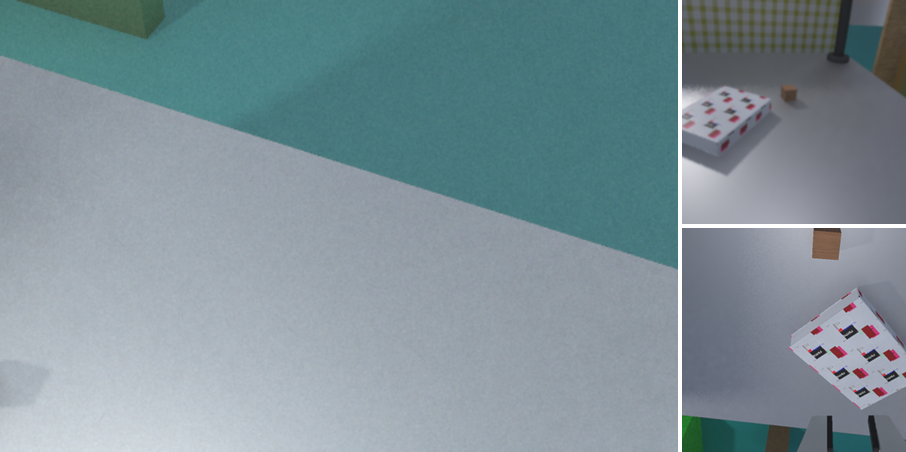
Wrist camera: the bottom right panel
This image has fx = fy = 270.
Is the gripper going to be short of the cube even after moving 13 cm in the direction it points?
Yep
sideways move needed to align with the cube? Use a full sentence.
The side-to-side move that centers the gripper on the cube is 0.9 cm to the left.
